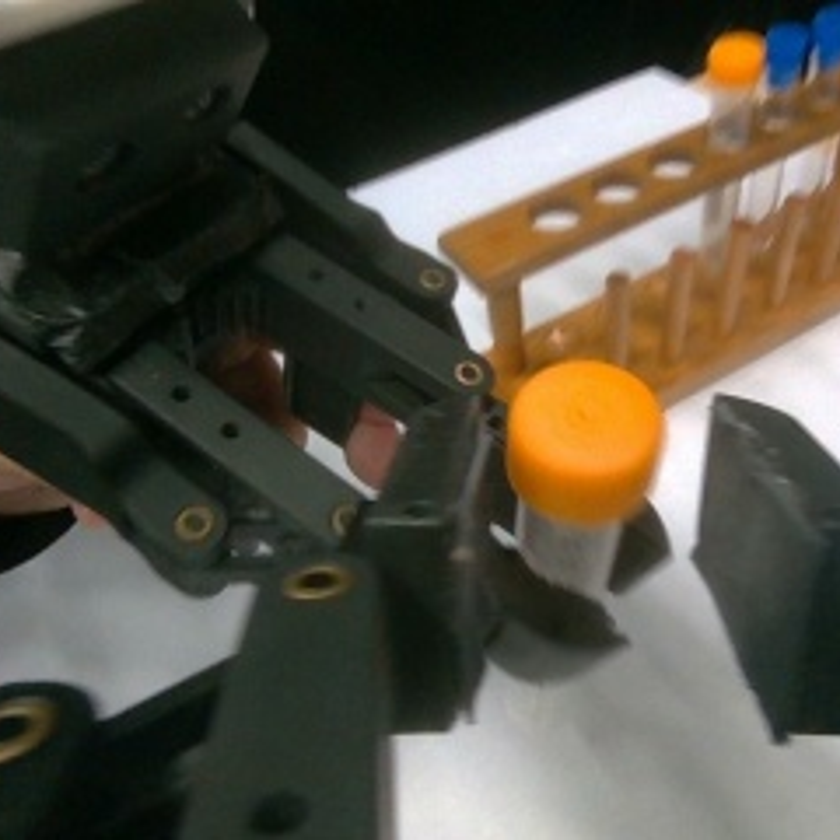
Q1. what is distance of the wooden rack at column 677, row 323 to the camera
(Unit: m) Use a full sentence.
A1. In camera coordinates, the wooden rack at column 677, row 323 has a depth of 0.31 m.

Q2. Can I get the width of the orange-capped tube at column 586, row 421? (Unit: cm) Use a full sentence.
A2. The width of the orange-capped tube at column 586, row 421 is 2 cm.

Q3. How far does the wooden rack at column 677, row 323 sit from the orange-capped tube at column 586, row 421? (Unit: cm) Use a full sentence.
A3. The estimated distance from the wooden rack at column 677, row 323 to the orange-capped tube at column 586, row 421 is 22 cm.

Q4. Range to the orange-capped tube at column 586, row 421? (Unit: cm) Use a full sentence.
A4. The depth of the orange-capped tube at column 586, row 421 is 10 cm.

